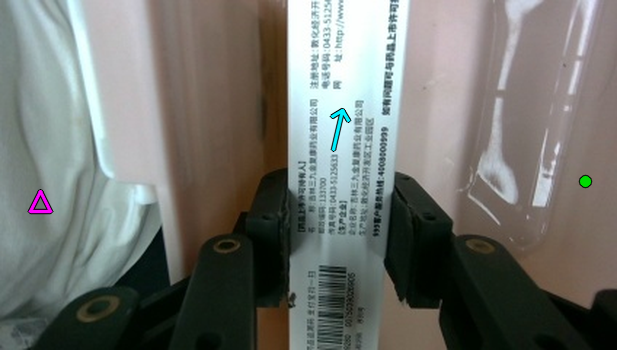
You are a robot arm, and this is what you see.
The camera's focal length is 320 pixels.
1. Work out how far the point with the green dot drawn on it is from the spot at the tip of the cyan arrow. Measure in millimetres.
173 millimetres
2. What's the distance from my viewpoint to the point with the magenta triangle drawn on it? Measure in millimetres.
189 millimetres
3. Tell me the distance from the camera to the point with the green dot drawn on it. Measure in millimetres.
170 millimetres
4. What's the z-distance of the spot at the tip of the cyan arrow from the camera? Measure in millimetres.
74 millimetres
